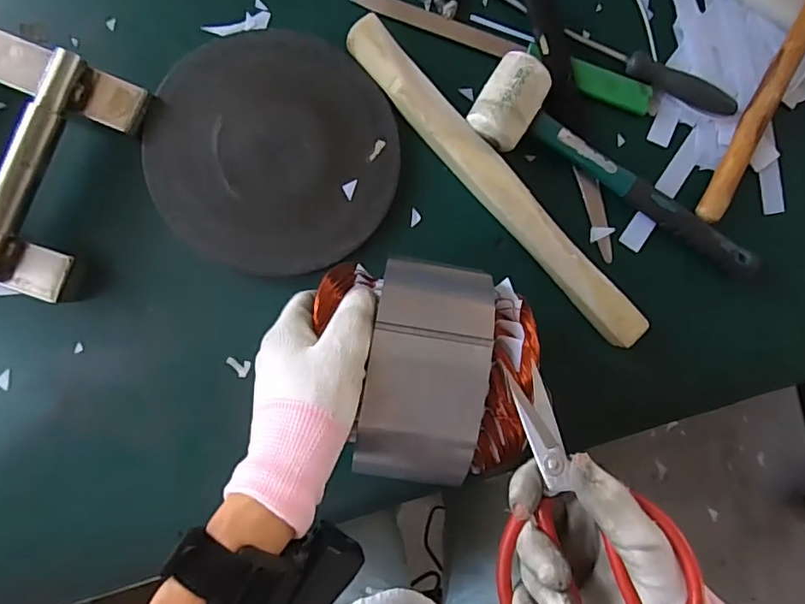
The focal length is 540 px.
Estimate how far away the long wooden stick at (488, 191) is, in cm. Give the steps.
Opposite edges: (353, 24), (635, 342)
Physical span: about 35.0 cm
Span in the image = sqrt((635 - 353)^2 + (342 - 24)^2) = 425 px
Depth = focal length * physical span / span in the image = 540 * 35.0 / 425 = 44.5 cm
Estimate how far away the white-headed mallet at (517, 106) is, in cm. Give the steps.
Opposite edges: (501, 60), (741, 275)
Physical span: about 26.9 cm
Span in the image = sqrt((741 - 501)^2 + (275 - 60)^2) = 322 px
Depth = focal length * physical span / span in the image = 540 * 26.9 / 322 = 45.1 cm
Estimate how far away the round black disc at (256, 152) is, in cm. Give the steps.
Opposite edges: (141, 152), (400, 152)
Physical span: about 21.0 cm
Span in the image = 400 - 141 = 259 px
Depth = focal length * physical span / span in the image = 540 * 21.0 / 259 = 43.8 cm
